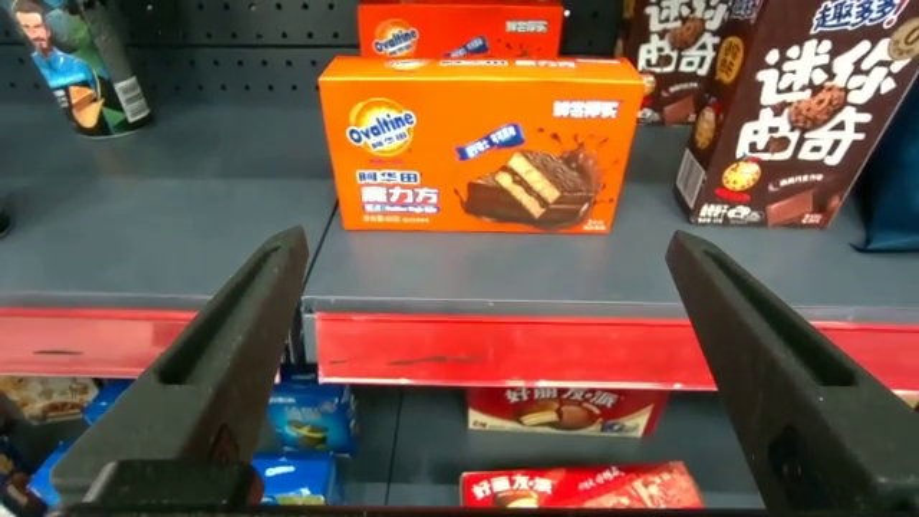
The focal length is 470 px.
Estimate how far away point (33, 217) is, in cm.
31.8
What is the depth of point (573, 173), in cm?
26.9
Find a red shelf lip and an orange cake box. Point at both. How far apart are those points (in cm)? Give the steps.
Red shelf lip: pixel (378, 349), depth ~ 25.1 cm
Orange cake box: pixel (480, 144), depth ~ 25.7 cm
Offset in the image plane ~ 12.3 cm
Depth offset = 25.7 - 25.1 = 0.6 cm
Straight-line distance = sqrt(offset in the image plane**2 + depth offset**2) = sqrt(12.3**2 + 0.6**2) = 12.3 cm
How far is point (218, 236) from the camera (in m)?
0.299
